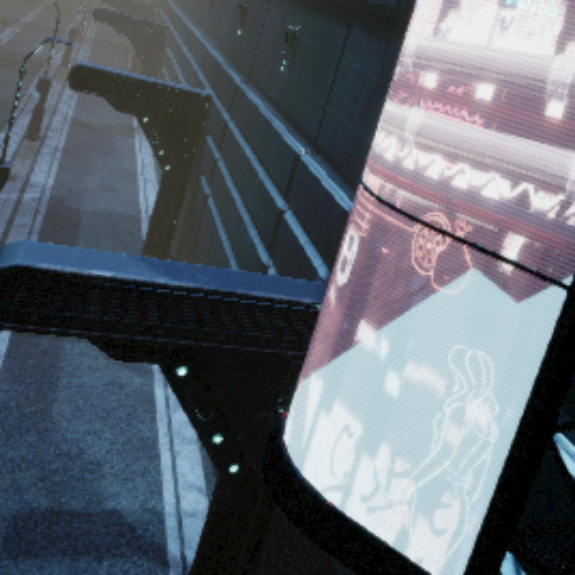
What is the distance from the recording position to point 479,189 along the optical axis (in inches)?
235

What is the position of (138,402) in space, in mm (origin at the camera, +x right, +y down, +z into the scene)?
(-2732, 1975, 14286)

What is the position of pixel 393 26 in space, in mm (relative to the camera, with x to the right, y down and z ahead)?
(1344, -3320, 8177)

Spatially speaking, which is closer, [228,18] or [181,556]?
[181,556]

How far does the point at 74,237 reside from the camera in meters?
20.3

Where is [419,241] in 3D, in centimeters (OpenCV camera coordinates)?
(135, -50, 693)

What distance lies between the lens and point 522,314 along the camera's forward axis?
17.3 feet

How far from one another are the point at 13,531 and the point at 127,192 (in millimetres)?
15460

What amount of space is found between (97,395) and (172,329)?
6986 millimetres

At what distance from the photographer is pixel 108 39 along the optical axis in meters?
59.4

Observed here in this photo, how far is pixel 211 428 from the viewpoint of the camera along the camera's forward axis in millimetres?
8627

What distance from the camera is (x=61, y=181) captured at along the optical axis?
2405cm

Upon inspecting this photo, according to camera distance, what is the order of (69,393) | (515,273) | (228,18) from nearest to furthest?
1. (515,273)
2. (69,393)
3. (228,18)

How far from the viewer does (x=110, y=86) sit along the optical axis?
58.6ft

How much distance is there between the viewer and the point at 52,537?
11.1 m

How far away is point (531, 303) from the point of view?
517 cm

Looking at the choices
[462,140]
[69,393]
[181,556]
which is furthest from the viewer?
[69,393]

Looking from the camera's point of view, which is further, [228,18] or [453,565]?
[228,18]

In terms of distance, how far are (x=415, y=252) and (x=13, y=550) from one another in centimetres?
710

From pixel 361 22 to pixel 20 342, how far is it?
385 inches

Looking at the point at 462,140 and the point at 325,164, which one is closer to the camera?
the point at 462,140

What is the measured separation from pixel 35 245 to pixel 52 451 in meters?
6.06

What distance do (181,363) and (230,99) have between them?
9.51m
